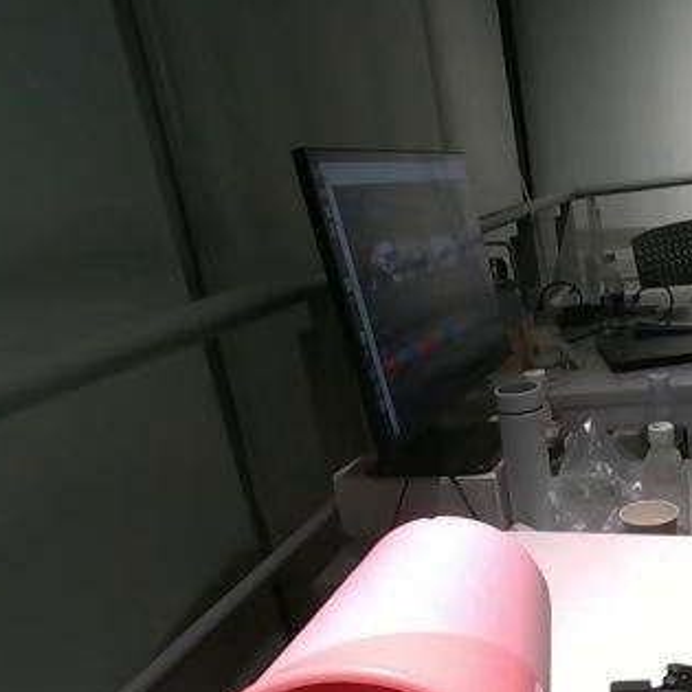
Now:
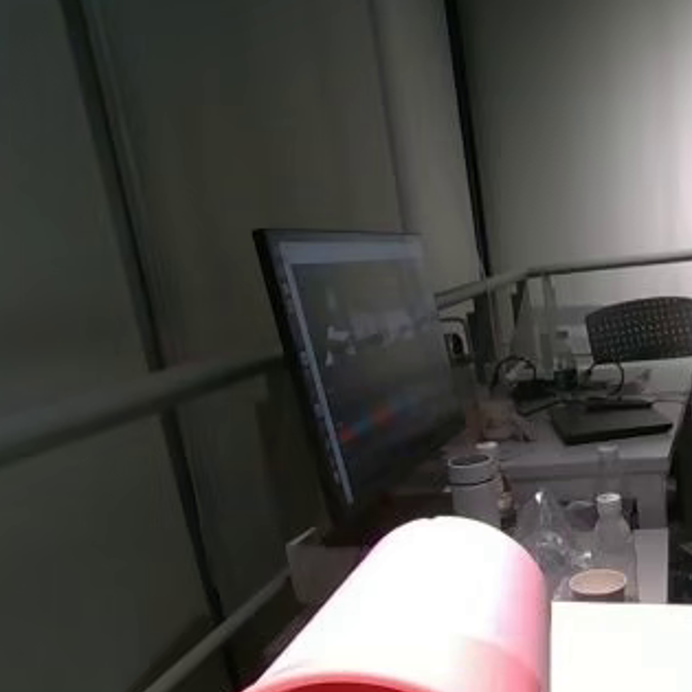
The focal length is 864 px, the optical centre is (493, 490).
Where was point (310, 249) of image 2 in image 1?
[352, 169]
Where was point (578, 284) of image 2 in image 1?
[625, 205]
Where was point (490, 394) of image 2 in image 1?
[536, 320]
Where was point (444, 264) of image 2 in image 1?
[487, 185]
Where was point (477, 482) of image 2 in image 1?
[525, 411]
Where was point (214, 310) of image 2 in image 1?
[254, 237]
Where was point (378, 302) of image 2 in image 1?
[422, 225]
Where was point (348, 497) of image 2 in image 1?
[394, 428]
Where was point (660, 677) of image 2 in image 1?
out of view
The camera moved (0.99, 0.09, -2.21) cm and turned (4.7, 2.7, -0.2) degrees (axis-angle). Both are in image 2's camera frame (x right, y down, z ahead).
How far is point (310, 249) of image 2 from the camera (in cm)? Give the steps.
Same point in image 1: (352, 169)
Lens distortion: small
With the camera's turn undone = (352, 169) rotated by (-4.7, -2.7, 0.2) degrees = (315, 245)
Parallax in x = 315 - 310 = 5 px, too small to triangulate
Depth by eye ~ 112.1 cm
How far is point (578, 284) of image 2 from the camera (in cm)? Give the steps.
Same point in image 1: (625, 205)
Lens distortion: small
With the camera's turn undone = (625, 205) rotated by (-4.7, -2.7, 0.2) degrees = (582, 284)
Parallax in x = 582 - 578 = 4 px, too small to triangulate
Depth by eye ~ 327.9 cm
